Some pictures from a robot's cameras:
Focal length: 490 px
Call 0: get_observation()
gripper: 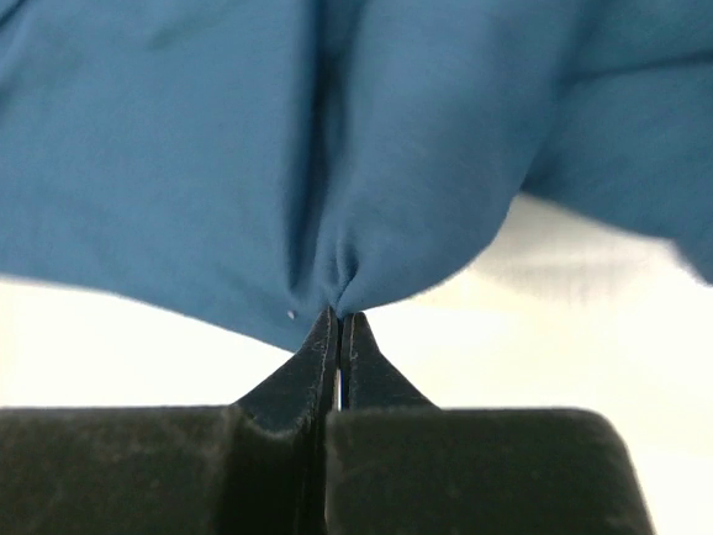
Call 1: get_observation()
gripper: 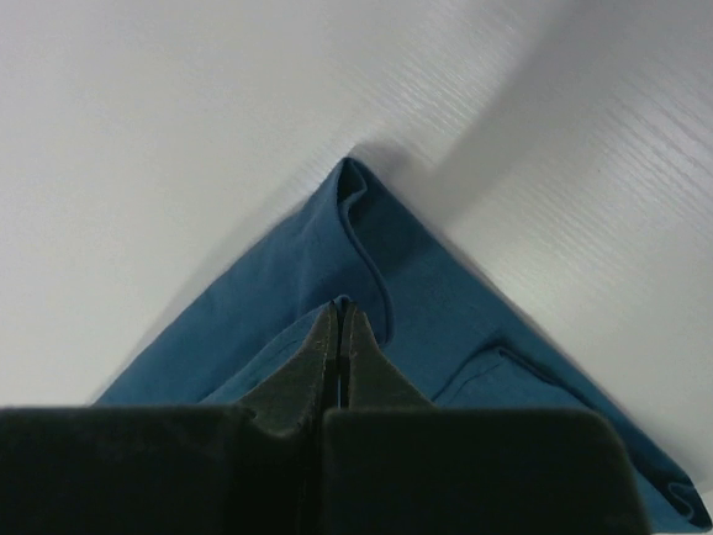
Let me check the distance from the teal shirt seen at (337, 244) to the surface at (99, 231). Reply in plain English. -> Measured point to point, the teal shirt seen at (337, 244) and the surface at (99, 231) are 0.154 m apart.
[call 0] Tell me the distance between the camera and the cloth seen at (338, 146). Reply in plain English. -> From where the picture was taken, the cloth seen at (338, 146) is about 0.199 m away.
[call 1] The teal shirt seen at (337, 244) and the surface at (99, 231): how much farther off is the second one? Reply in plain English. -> Taking the teal shirt seen at (337, 244) as the reference, the surface at (99, 231) is farther away by 0.074 m.
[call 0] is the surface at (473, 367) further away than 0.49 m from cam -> No.
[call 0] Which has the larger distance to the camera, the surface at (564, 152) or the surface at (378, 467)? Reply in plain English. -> Of the pair the surface at (564, 152) and the surface at (378, 467), the one farther out is the surface at (564, 152).
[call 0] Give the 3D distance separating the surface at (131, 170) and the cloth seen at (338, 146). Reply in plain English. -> The distance from the surface at (131, 170) to the cloth seen at (338, 146) is 0.126 m.
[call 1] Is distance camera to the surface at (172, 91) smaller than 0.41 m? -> Yes.
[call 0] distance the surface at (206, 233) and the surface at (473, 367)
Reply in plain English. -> The surface at (206, 233) and the surface at (473, 367) are 0.144 m apart.
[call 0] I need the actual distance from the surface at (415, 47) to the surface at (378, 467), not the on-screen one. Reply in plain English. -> Measured in 3D, the distance from the surface at (415, 47) to the surface at (378, 467) is 0.158 m.
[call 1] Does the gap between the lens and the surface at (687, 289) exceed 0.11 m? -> Yes.
